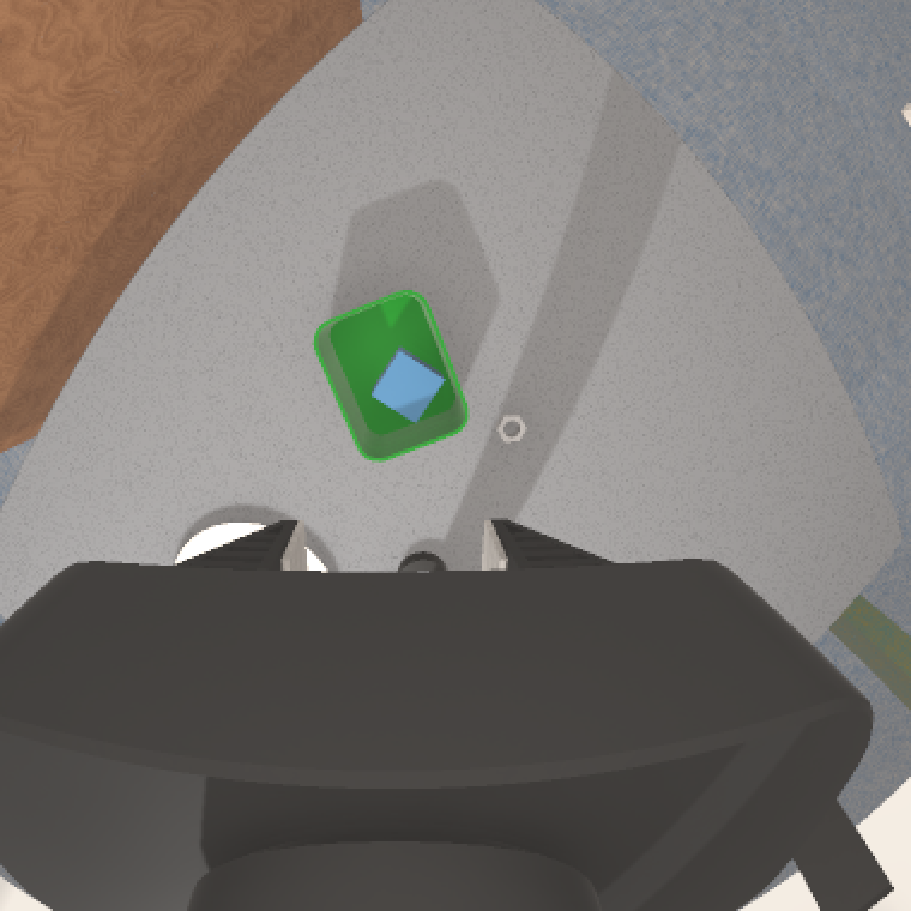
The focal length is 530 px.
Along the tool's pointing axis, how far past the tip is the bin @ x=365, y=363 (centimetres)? 37.1 centimetres
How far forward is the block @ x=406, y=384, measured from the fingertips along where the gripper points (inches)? 12.7 inches
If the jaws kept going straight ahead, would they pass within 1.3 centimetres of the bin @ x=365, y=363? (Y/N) N
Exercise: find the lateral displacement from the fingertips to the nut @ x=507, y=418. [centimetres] right: 11.0 centimetres
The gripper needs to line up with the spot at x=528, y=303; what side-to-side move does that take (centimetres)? right: 13.0 centimetres
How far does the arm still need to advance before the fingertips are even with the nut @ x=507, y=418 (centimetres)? 35.9 centimetres
